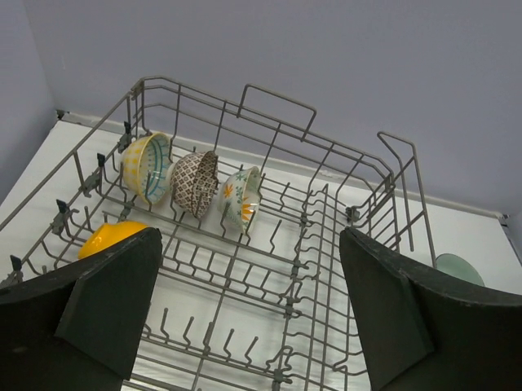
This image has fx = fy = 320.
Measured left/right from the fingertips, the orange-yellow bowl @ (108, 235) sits 17.5 centimeters left.
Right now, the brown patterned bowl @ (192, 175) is 34.9 centimeters from the gripper tips.
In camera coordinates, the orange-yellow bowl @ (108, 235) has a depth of 37.1 centimeters.
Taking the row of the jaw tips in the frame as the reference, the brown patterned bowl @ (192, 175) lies above it.
